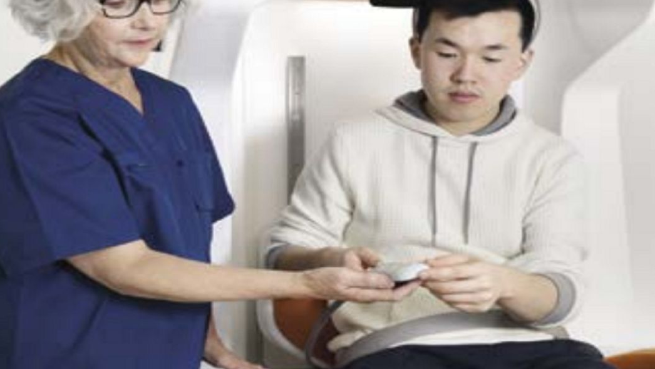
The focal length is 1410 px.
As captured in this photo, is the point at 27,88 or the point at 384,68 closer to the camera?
the point at 27,88

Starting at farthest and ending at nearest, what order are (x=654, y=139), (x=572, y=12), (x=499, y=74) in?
(x=654, y=139) > (x=572, y=12) > (x=499, y=74)

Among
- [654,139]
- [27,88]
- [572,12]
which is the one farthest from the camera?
[654,139]

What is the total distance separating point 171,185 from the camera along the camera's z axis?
5.36 ft

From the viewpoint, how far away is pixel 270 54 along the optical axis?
2.13 meters

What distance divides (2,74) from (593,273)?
1145mm

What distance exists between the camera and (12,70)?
2.59 m

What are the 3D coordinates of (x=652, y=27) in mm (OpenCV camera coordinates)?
(457, -221, 1975)

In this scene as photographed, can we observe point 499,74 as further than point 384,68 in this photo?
No

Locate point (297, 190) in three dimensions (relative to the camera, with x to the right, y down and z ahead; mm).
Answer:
(-40, 8, 1893)

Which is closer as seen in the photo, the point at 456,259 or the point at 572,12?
the point at 456,259

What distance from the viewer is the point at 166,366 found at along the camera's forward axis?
1621mm

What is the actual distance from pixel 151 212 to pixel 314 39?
65 centimetres

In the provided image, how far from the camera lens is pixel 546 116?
216cm

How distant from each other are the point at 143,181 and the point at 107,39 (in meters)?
0.16

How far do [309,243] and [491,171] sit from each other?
26 centimetres

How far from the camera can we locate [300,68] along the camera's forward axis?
214 centimetres

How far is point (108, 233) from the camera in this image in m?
1.51

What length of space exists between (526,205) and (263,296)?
46cm

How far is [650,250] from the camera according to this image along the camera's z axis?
2828 millimetres

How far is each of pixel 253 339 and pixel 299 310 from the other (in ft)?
0.63

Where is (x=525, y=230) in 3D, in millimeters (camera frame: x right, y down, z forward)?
(260, 61, 1850)

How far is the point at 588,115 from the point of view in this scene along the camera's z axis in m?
2.11
